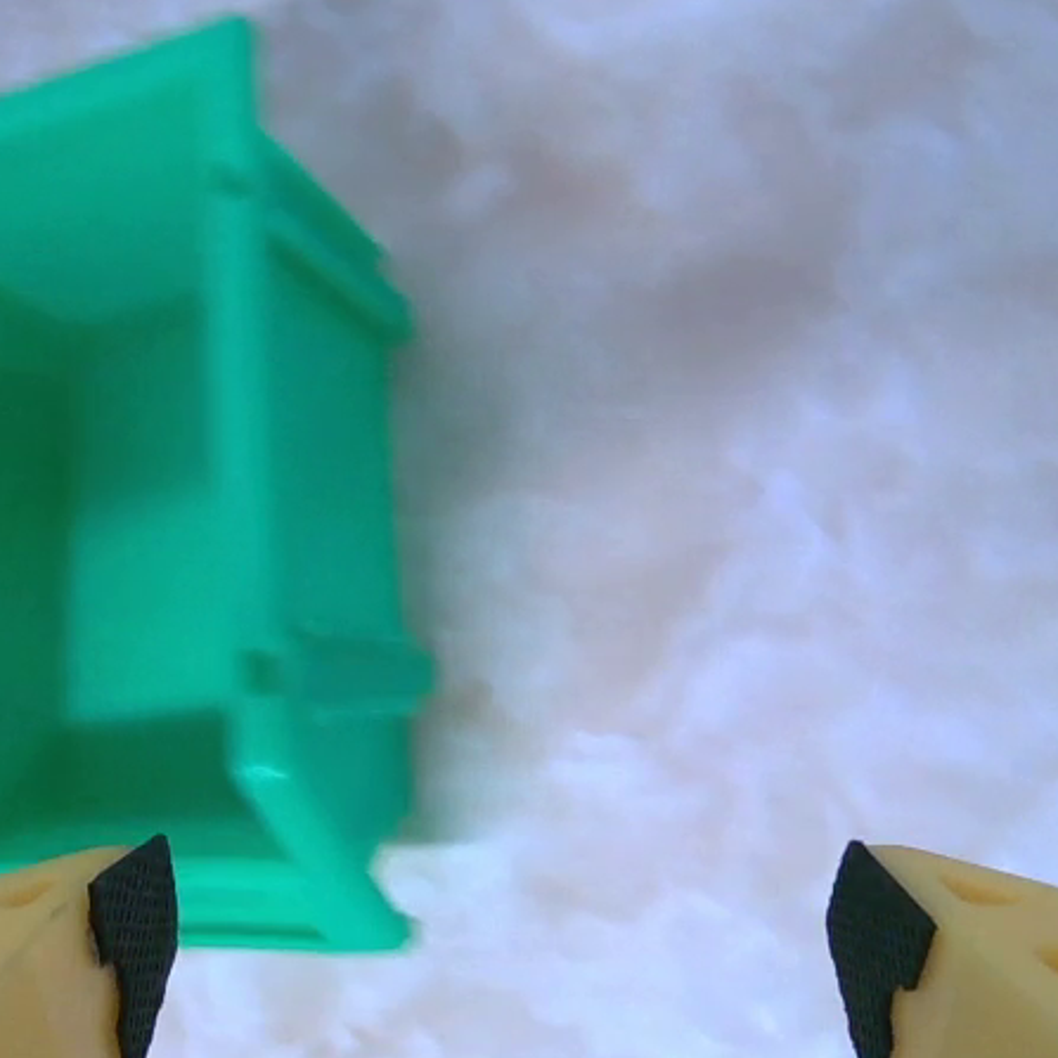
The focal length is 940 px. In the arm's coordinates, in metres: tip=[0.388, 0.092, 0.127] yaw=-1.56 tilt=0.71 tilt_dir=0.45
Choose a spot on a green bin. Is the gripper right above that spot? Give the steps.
Green bin: at (79, 581)
Spot straight below the gripper: (679, 793)
Offset right in the image ≈ -0.164 m
Offset up in the image ≈ 0.054 m
Image right, in the arm's axes = (cos(yaw), sin(yaw)) = (cos(-1.56), sin(-1.56)) = (0.011, -1.000)
Image up, in the arm's axes = (-sin(yaw), cos(yaw)) = (1.000, 0.011)
Move = offset right × image right + offset up × image up = -0.164 × (0.011, -1.000) + 0.054 × (1.000, 0.011) = (0.052, 0.165) m
Target = tip + move = (0.388, 0.092) + (0.052, 0.165) = (0.440, 0.257) m
Length of the move = √(0.052² + 0.165²) = 0.173 m
Lined up (within 0.02 m)? 0.173 ≥ 0.02, so no
